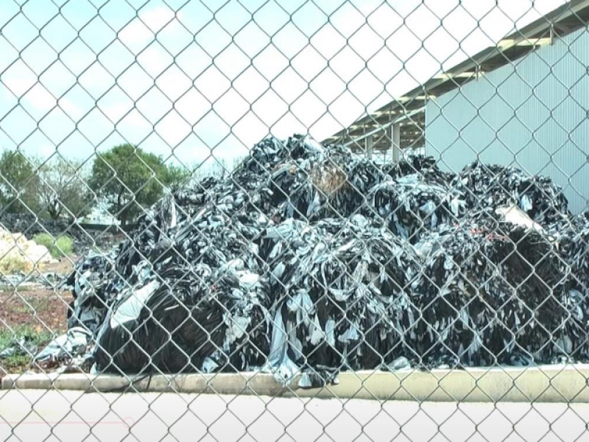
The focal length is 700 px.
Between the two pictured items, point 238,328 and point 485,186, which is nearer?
point 238,328

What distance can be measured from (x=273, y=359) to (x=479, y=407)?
1497mm

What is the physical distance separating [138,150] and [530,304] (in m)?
4.14

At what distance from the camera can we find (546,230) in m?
6.10

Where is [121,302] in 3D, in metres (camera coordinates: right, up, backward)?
(-1.31, -0.62, -5.33)

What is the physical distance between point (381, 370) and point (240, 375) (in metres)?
1.11

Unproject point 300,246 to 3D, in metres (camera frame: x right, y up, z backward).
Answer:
(0.05, -0.20, -5.39)

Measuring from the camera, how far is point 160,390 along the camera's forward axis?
5.07 m

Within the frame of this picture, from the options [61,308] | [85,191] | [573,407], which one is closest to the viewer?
[85,191]

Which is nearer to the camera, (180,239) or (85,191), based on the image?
(85,191)

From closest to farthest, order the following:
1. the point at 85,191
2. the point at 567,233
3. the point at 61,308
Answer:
1. the point at 85,191
2. the point at 567,233
3. the point at 61,308

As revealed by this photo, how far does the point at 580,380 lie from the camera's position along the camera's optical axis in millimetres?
5094

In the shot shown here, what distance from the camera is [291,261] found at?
5.36m

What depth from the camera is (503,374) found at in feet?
16.7

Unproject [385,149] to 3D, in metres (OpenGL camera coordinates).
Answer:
(0.42, 0.33, -3.23)

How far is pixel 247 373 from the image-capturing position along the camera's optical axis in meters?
5.15

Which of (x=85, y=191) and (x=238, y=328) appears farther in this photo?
(x=238, y=328)

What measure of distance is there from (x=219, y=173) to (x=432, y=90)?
2987 mm

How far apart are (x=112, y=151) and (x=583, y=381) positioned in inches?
149

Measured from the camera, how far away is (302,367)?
16.3ft

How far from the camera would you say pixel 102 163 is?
3141 millimetres

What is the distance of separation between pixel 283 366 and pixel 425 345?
1209mm

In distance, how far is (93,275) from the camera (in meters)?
6.71
